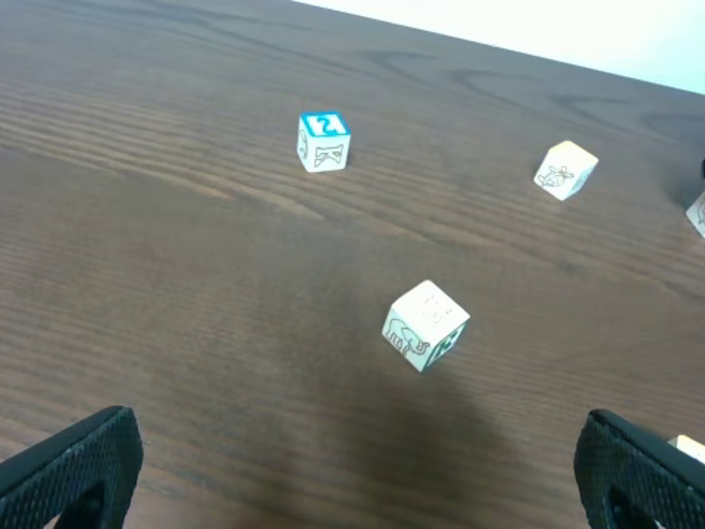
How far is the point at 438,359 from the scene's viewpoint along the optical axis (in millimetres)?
257

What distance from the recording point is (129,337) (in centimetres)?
23.7

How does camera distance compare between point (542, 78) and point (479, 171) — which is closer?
point (479, 171)

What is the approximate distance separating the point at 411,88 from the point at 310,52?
0.107m

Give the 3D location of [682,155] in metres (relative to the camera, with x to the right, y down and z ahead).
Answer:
(0.315, -0.104, 0.450)

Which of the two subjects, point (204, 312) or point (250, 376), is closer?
point (250, 376)

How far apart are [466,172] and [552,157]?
6.5cm

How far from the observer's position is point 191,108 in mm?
373

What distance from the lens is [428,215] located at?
33.4 centimetres

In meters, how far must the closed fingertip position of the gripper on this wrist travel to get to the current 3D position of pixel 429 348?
0.143

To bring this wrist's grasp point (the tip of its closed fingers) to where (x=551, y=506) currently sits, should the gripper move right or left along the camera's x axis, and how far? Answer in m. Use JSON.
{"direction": "right", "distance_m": 0.091}

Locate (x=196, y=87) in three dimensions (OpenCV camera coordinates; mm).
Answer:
(-129, -146, 393)

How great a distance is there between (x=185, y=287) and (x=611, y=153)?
0.386 meters

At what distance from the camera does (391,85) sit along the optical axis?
0.447 m

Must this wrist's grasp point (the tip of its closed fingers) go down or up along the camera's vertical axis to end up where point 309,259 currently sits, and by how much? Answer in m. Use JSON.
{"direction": "up", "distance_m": 0.037}

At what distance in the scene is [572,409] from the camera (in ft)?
0.822

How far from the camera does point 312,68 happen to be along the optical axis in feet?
1.457

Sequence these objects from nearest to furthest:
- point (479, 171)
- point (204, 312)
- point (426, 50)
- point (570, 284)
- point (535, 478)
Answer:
point (535, 478) < point (204, 312) < point (570, 284) < point (479, 171) < point (426, 50)

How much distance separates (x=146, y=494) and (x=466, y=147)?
0.333m

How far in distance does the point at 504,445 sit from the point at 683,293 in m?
0.191

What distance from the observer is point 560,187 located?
1.203 feet

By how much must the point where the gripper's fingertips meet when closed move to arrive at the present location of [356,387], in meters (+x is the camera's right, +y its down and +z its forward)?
(0.002, 0.028, 0.144)

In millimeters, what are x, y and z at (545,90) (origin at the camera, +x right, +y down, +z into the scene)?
(201, -181, 494)

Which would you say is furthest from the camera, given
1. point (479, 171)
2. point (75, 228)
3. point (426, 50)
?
point (426, 50)

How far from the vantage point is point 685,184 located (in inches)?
16.41

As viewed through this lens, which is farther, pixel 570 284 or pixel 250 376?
pixel 570 284
